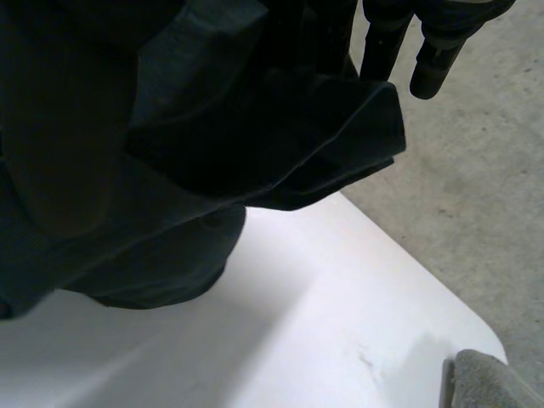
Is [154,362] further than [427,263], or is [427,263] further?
[427,263]

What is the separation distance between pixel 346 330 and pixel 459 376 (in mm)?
150

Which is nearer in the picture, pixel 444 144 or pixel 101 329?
pixel 101 329

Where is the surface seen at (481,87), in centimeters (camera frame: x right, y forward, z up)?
(36.8, 57.4, 19.6)

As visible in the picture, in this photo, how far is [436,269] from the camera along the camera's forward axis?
26.39 inches

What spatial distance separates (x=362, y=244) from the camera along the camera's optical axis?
22.82 inches

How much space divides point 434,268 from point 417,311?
7.84 inches

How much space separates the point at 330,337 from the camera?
346mm

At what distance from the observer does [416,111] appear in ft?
2.06

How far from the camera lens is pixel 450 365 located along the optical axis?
44.3 cm

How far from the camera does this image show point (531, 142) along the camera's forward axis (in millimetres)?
558

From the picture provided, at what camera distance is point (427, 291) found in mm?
592

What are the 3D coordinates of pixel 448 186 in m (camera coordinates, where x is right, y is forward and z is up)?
(0.339, 0.630, 0.028)

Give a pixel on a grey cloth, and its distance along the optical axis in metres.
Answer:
(489, 382), 0.355 metres

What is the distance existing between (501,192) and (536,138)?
0.10 m

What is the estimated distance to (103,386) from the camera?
0.20 m

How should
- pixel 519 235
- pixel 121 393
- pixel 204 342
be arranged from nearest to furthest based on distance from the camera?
1. pixel 121 393
2. pixel 204 342
3. pixel 519 235

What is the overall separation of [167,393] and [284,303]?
154 millimetres
